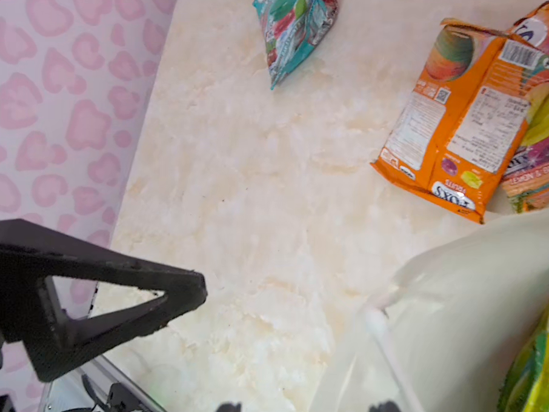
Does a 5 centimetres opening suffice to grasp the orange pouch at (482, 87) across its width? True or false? False.
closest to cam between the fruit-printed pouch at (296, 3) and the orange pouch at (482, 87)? Pretty sure it's the orange pouch.
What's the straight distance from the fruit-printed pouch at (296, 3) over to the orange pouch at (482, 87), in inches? Approximately 10.6 inches.
